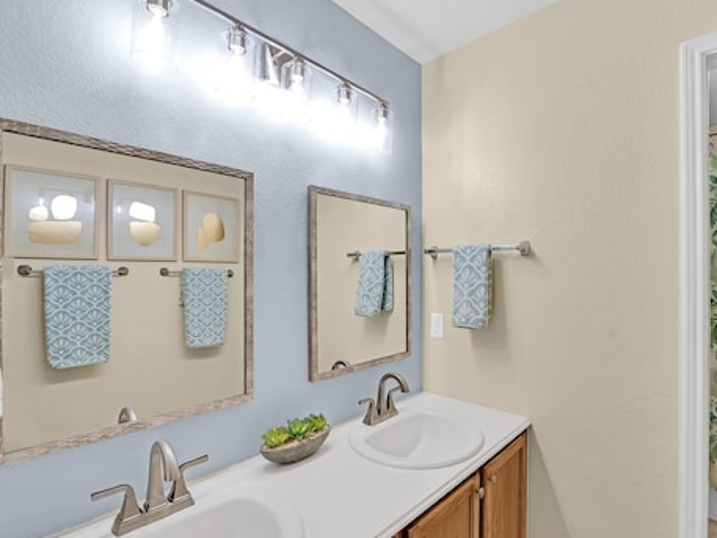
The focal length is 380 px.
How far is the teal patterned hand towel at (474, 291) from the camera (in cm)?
163.8
